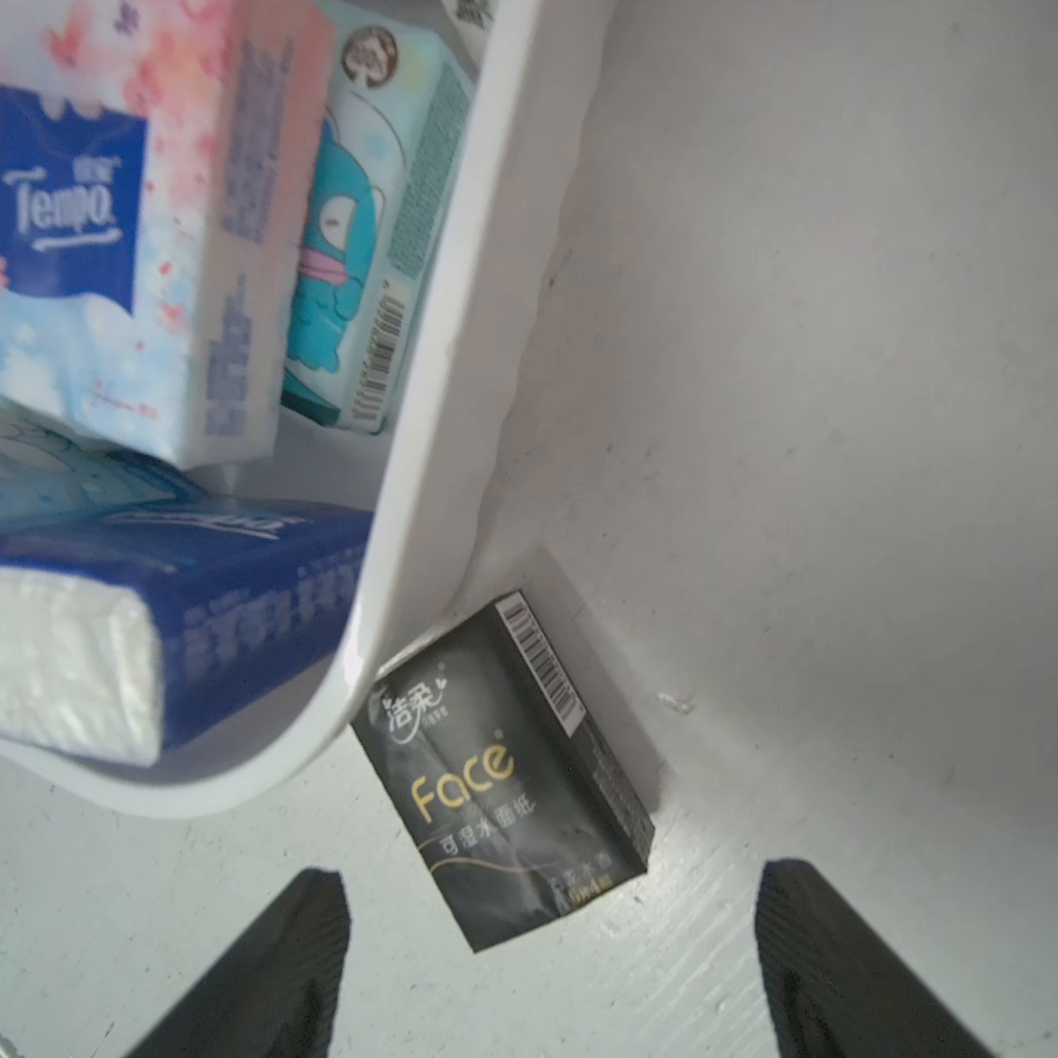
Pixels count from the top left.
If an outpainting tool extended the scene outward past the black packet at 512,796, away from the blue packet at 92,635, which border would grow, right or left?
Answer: right
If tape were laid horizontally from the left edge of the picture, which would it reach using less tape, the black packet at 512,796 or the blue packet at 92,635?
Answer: the blue packet
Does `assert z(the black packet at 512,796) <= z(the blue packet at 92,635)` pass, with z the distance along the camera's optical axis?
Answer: no
